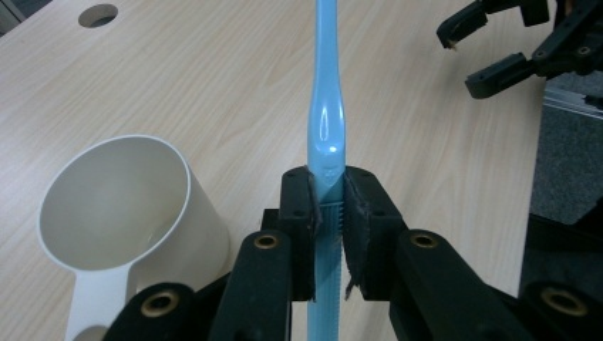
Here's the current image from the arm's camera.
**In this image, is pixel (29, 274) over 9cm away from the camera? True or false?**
true

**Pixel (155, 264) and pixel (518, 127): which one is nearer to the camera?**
pixel (155, 264)

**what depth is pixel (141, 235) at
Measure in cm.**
22.7

